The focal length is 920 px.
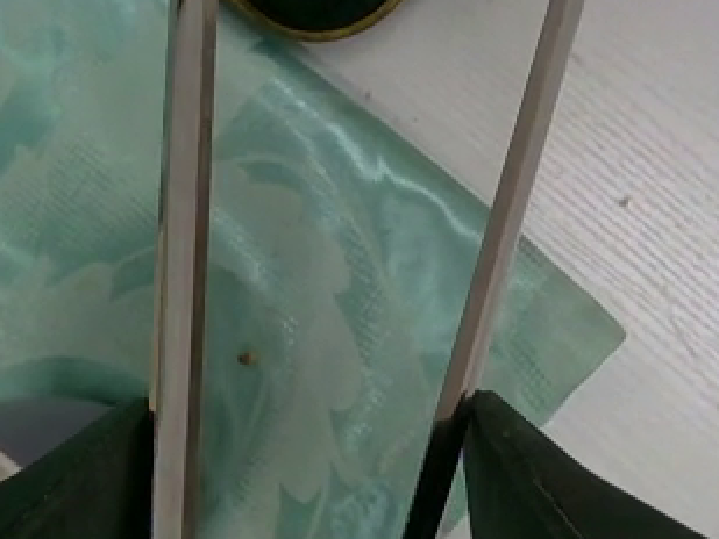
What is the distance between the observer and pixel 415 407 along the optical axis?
0.29 meters

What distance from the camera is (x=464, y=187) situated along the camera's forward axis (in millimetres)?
288

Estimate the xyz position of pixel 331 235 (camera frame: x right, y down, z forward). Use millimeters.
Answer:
(-9, -10, 291)

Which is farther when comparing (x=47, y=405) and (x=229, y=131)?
(x=229, y=131)

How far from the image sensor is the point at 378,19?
0.28 meters

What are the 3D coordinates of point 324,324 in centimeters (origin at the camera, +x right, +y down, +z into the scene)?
(-1.1, 1.7, 29.2)

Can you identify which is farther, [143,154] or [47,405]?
[143,154]

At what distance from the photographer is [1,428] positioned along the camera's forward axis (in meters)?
0.23

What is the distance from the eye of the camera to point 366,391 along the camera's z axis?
29.0 centimetres

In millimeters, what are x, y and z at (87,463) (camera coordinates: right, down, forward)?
(-33, 24, 110)

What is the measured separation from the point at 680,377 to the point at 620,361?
19mm

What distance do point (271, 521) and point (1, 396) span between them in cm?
10.3

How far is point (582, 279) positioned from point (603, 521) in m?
0.20

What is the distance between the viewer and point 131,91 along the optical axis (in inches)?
11.84

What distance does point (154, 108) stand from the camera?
0.30 meters

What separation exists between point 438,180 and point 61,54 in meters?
0.13

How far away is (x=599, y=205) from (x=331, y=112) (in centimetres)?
8.8

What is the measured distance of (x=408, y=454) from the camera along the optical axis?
0.29 m

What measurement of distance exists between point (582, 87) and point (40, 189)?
18.0cm

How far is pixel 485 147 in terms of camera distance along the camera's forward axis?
290mm
